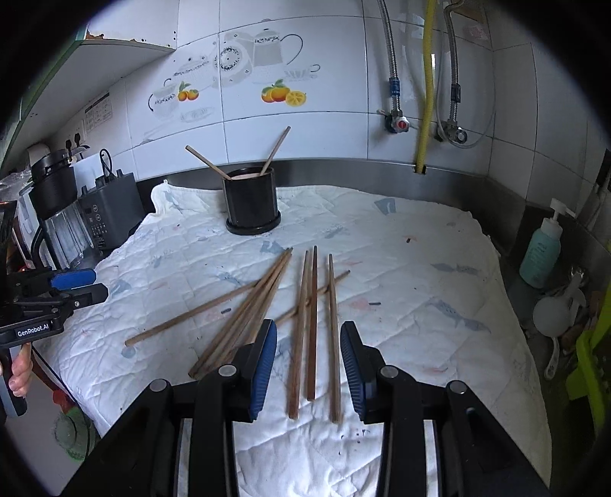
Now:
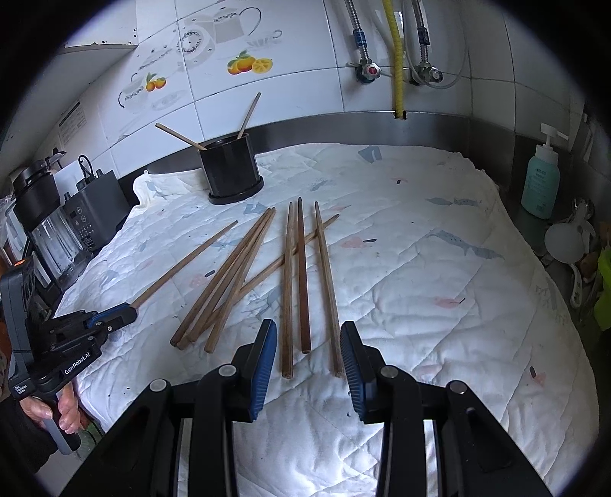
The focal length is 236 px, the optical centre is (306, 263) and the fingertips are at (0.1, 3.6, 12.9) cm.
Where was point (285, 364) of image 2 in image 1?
[292, 408]
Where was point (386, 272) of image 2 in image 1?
[385, 337]
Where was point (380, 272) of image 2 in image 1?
[379, 336]
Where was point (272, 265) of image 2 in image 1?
[286, 315]
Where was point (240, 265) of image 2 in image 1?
[256, 308]
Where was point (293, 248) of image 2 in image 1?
[306, 300]
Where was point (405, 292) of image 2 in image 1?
[398, 358]
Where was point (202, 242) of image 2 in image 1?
[219, 274]
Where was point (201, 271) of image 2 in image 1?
[217, 306]
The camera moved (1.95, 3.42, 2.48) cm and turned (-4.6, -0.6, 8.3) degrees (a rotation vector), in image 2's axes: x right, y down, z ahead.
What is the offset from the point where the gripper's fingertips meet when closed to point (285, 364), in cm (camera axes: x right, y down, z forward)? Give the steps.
Match in image 1: (292, 408)
Lens distortion: too large to triangulate
Depth by eye ≈ 13.9 cm
Right of the camera ≈ -1.3 cm
Down from the camera ≈ 6.4 cm
Offset = (right, down, depth) − fingertips = (-1.3, 6.4, 13.9) − (0.1, 3.6, 12.9) = (-1.4, 2.8, 1.0) cm
Between the fingers? no
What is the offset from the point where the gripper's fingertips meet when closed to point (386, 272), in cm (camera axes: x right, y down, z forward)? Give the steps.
Match in image 1: (385, 337)
Lens distortion: too large to triangulate
Depth by eye ≈ 18.6 cm
Right of the camera ≈ 6.6 cm
Down from the camera ≈ 0.7 cm
Offset = (right, down, depth) − fingertips = (6.6, 0.7, 18.6) − (0.1, 3.6, 12.9) = (6.5, -2.9, 5.7) cm
Between the fingers? no
